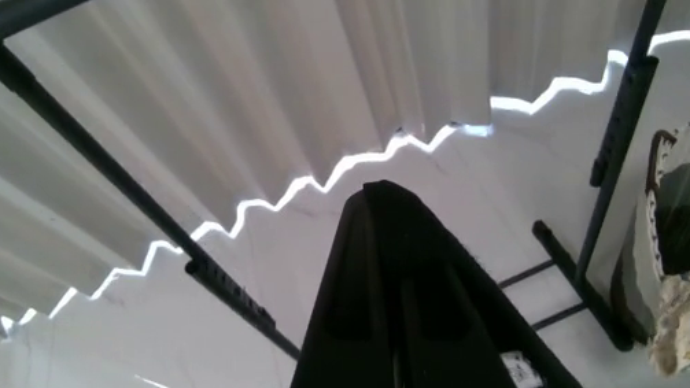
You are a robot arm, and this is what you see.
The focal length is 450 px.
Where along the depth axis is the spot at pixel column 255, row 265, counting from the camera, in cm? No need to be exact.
~149 centimetres
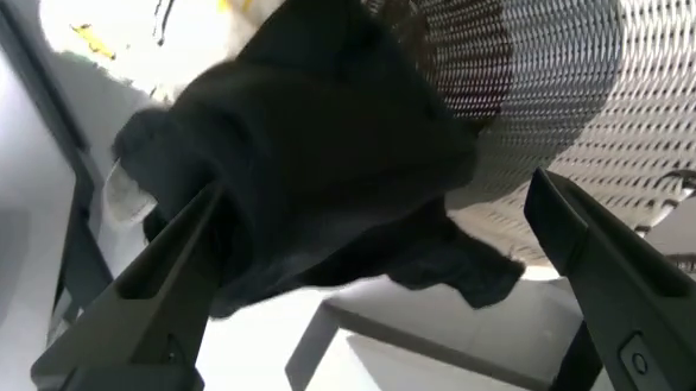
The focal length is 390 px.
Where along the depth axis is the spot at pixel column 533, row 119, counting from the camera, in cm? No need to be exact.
~52 centimetres
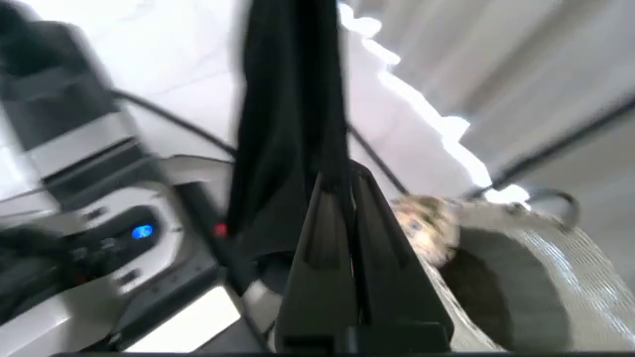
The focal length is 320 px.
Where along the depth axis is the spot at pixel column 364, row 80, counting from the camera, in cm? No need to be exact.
~134 centimetres
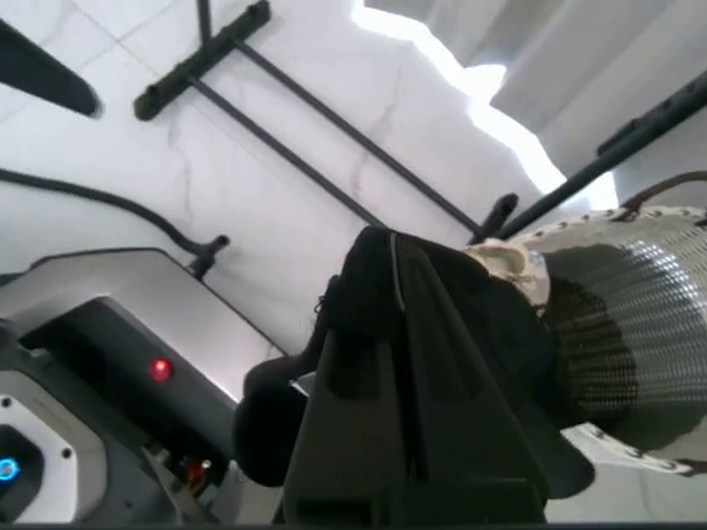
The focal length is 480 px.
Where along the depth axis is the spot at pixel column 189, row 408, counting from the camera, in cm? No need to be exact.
~61 centimetres
